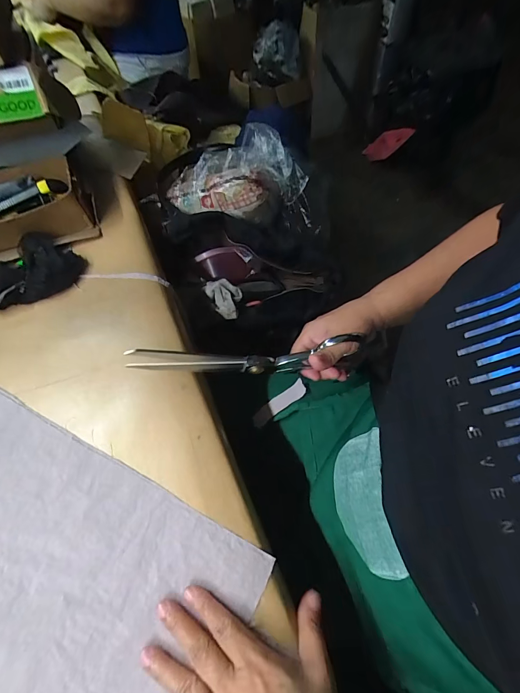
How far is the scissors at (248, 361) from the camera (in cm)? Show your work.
Opposite edges: (125, 366), (357, 350)
Physical size across the line of sight ≈ 23.0 cm
Size in the image = √((357 - 125)² + (366 - 350)²) = 233 px
Focal length ≈ 330 px
Depth = focal length × physical size / size in the image = 330 × 23.0 / 233 = 32.6 cm
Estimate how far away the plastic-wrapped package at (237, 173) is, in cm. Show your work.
Opposite edges: (172, 204), (279, 135)
Physical size across the line of sight ≈ 21.7 cm
Size in the image = √((279 - 172)² + (204 - 135)²) = 127 px
Depth = focal length × physical size / size in the image = 330 × 21.7 / 127 = 56.4 cm
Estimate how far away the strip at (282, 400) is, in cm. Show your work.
Opposite edges: (253, 424), (304, 384)
Physical size across the line of sight ≈ 8.8 cm
Size in the image = √((304 - 253)² + (424 - 384)²) = 65 px
Depth = focal length × physical size / size in the image = 330 × 8.8 / 65 = 44.7 cm
